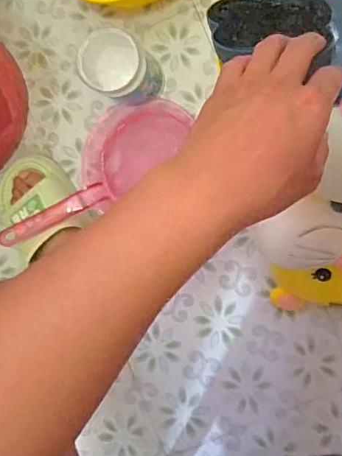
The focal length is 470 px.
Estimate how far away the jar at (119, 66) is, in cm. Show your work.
Edges: (76, 68), (160, 68)
Actual size ≈ 11.5 cm
Size in the image = 160 - 76 = 84 px
Depth = focal length × actual size / size in the image = 470 × 11.5 / 84 = 64.3 cm
